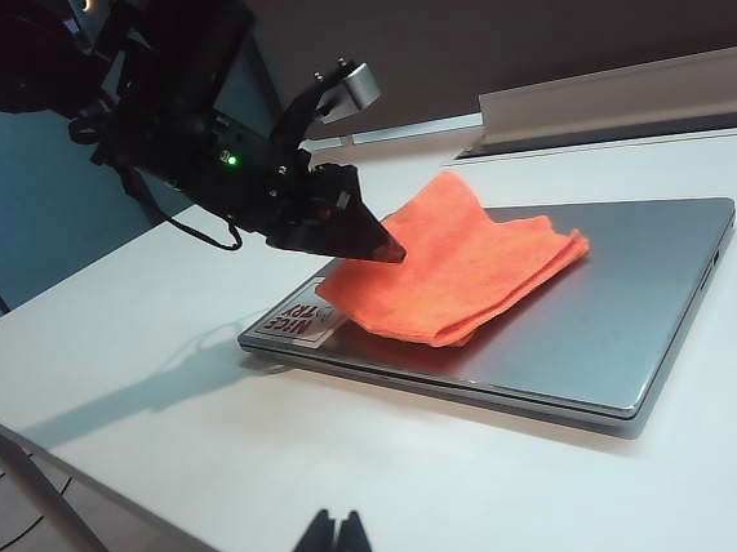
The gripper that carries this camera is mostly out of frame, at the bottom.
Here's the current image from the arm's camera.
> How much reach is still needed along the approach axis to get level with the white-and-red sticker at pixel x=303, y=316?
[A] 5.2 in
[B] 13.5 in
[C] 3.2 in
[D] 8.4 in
B
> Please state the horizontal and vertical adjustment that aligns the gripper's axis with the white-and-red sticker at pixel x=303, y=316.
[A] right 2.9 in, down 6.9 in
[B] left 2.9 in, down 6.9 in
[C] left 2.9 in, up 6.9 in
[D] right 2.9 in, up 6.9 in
B
